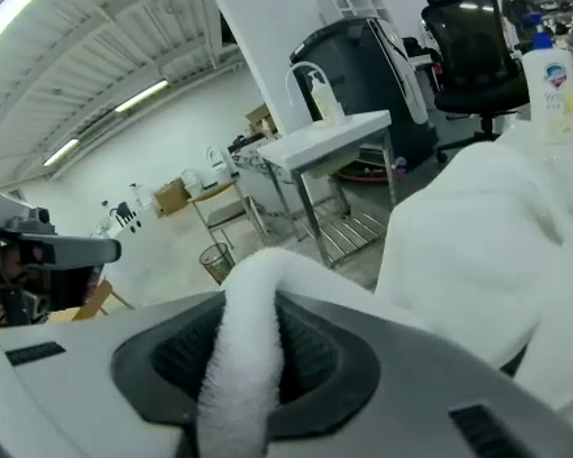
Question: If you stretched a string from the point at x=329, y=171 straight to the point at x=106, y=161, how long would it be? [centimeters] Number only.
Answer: 574

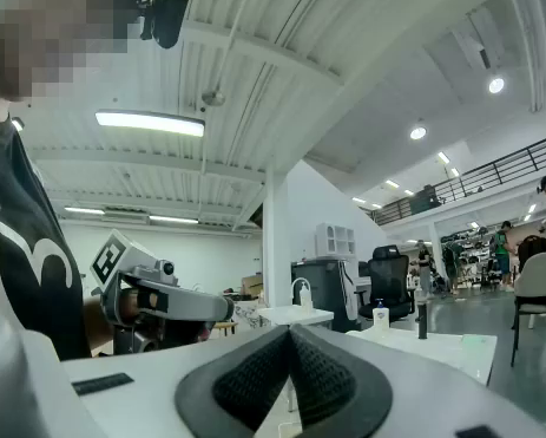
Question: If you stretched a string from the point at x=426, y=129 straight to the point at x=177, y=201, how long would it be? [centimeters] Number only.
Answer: 811

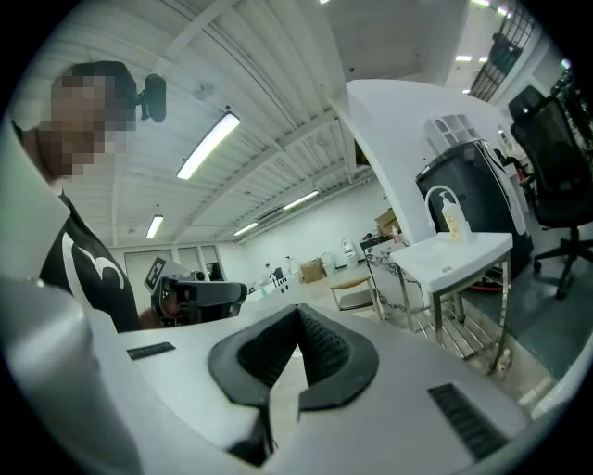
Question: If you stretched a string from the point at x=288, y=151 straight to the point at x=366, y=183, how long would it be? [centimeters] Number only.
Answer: 324

